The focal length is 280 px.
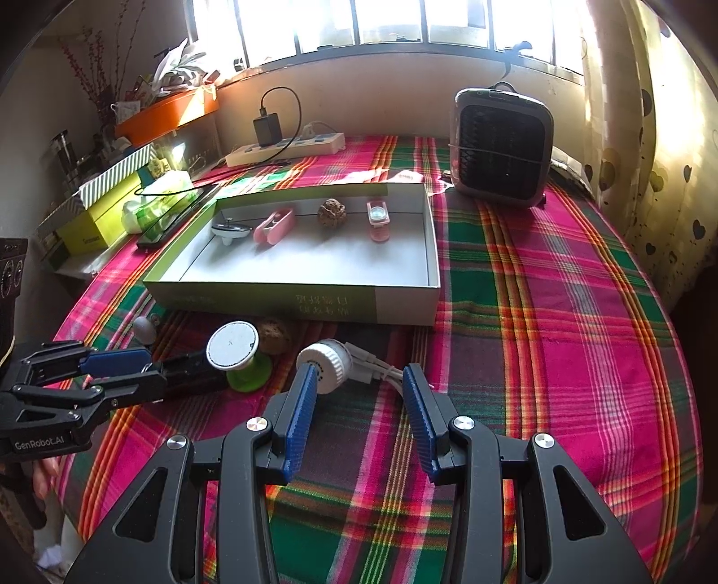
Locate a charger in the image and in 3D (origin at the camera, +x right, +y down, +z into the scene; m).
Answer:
(267, 130), at (-0.179, -0.340, 0.453)

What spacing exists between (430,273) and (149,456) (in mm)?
238

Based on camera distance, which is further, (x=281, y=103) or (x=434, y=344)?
(x=281, y=103)

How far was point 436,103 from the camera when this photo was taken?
1.458ft

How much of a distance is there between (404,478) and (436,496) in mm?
19

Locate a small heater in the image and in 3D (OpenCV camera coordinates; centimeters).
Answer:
(502, 143), at (15.1, -16.4, 22.5)

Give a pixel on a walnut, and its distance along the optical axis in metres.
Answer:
(273,335), 0.158 metres

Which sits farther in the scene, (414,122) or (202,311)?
(414,122)

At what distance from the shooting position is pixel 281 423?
79mm

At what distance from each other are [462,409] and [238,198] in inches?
11.85

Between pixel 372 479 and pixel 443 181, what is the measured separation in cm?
33.9

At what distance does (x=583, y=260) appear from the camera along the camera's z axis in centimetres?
20.6

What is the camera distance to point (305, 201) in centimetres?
27.6

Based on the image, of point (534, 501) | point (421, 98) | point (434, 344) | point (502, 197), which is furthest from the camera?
point (421, 98)

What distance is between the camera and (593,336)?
151 mm

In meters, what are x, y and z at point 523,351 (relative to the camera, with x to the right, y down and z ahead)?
(0.108, 0.032, 0.155)

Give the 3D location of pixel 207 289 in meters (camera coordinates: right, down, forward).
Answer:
(-0.109, -0.009, 0.181)

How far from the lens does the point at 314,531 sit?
3.92 inches

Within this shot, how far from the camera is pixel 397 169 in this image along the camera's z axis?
1.186 feet

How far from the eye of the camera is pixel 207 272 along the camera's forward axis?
244 mm
